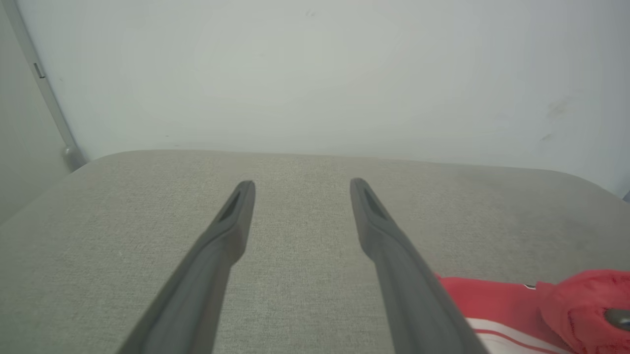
i need the depth for the surface at <289, 102>
Somewhere near 63.7 centimeters.
how far is the surface at <514, 292> from the surface at <128, 24> in real life
Approximately 84.1 centimeters.
What depth does the camera see the surface at <128, 24> at?
About 53.9 centimeters from the camera.
What's the distance from my viewpoint to the surface at <514, 292>?
Roughly 23.9 centimeters from the viewpoint.
The surface at <251, 270> to the surface at <289, 102>, how far?
It comes to 47.6 centimeters.
